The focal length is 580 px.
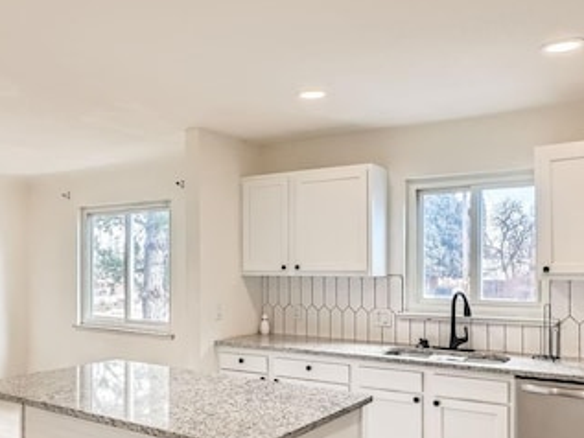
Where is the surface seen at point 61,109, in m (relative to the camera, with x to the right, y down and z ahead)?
(-1.45, -0.69, 3.62)

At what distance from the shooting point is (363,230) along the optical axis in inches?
158

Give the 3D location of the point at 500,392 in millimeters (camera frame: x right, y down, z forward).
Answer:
(1115, 949, 3231)

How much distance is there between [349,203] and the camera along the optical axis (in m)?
4.06

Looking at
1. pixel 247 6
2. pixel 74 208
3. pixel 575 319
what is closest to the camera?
pixel 247 6

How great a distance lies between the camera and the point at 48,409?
218cm

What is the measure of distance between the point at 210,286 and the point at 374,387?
134 centimetres

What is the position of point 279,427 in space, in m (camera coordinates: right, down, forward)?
(-0.05, 0.71, 1.94)

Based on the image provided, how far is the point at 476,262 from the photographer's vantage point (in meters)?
4.03

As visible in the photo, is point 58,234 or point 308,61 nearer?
point 308,61

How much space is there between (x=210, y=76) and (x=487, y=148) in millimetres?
1927

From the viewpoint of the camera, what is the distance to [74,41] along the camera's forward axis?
100 inches

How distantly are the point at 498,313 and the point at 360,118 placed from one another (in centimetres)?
155

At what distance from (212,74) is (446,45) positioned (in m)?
1.12

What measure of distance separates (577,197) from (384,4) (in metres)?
1.76

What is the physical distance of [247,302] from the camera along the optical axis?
4.54 metres

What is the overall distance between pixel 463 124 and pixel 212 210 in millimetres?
1784

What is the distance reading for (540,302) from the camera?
3.77 m

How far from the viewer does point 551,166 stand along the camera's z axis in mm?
3484

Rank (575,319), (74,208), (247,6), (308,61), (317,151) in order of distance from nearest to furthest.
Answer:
(247,6)
(308,61)
(575,319)
(317,151)
(74,208)

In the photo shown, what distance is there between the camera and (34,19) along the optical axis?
2.31m

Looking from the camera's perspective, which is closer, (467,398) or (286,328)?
(467,398)
